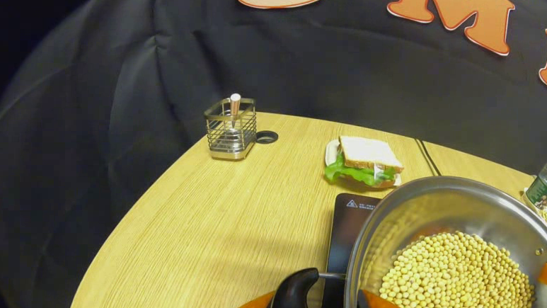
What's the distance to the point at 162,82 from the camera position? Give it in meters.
Maybe 0.570 m.
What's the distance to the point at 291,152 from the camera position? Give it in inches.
Its depth is about 18.7 in.
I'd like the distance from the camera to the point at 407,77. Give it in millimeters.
I'd say 475 mm.
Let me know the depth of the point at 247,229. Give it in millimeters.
Looks like 295 mm.
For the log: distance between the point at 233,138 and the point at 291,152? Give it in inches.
It comes to 5.0 in.
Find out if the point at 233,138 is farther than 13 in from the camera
Yes
